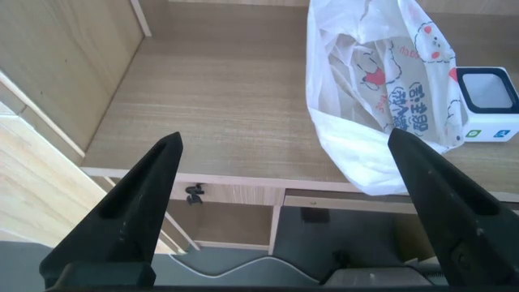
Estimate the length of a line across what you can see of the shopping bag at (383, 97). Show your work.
Physical span ≈ 22.6 cm
Endpoints: (306, 97), (461, 97)
Apparent span = 461 - 306 = 155 px
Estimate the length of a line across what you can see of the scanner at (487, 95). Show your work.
Physical span ≈ 12.5 cm
Endpoints: (486, 66), (489, 141)
Apparent span = √((489 - 486)² + (141 - 66)²) = 75 px
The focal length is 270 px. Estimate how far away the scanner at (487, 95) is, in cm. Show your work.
Distance from the camera = focal length × physical span / apparent span = 270 × 12.5 / 75 = 45.0 cm
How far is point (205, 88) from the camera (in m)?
0.499
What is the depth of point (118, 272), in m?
0.063
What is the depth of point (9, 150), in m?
0.380
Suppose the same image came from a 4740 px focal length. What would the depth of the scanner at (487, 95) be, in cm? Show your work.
Distance from the camera = focal length × physical span / apparent span = 4740 × 12.5 / 75 = 790.0 cm
